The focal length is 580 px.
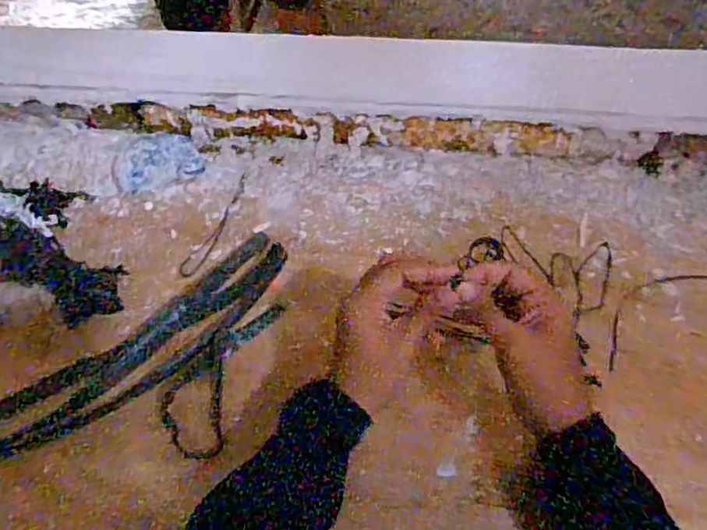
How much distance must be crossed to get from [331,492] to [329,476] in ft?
0.037

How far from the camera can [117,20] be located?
215.2 cm

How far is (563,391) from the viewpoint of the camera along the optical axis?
43.9 cm

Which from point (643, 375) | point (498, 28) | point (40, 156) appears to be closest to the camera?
point (643, 375)

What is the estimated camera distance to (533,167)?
24.11 inches

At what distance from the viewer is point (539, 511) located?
0.414 meters

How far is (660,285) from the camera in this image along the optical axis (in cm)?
53.7

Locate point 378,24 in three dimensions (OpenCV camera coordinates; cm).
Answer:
(5.6, -54.4, 130.3)

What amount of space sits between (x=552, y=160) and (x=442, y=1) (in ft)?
2.864

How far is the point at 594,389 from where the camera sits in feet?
1.511

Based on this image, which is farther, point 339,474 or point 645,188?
point 645,188

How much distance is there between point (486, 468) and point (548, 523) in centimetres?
5.5

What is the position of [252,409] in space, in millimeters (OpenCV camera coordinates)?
(-82, 118, 470)

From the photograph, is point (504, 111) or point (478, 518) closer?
point (478, 518)

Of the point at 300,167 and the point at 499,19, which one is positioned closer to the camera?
the point at 300,167

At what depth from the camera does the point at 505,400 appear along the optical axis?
0.441 meters

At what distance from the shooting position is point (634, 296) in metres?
0.528

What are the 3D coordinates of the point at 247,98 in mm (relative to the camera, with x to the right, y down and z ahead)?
(-112, -177, 611)

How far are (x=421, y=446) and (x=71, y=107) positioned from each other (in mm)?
519

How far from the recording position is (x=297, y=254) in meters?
0.561

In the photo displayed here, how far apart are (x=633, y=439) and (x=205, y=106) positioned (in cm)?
51.4

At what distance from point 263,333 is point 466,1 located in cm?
115.2

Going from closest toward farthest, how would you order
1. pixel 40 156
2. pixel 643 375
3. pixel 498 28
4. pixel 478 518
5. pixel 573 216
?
pixel 478 518
pixel 643 375
pixel 573 216
pixel 40 156
pixel 498 28
